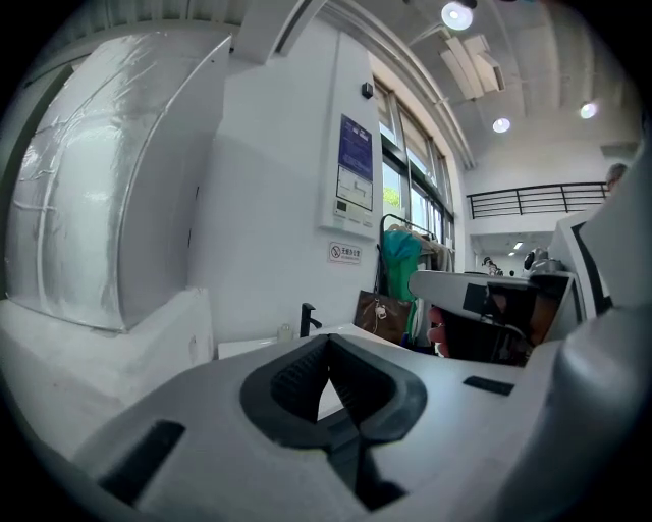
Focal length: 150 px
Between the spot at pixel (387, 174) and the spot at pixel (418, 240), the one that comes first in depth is the spot at pixel (418, 240).
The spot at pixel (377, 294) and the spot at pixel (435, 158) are 416.6 cm apart.
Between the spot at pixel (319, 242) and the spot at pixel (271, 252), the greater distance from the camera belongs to the spot at pixel (319, 242).
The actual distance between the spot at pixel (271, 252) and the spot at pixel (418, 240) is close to 95.5 cm.
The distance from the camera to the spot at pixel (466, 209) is 327.5 cm.
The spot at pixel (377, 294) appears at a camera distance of 92.9 cm.
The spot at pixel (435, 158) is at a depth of 293.9 cm.
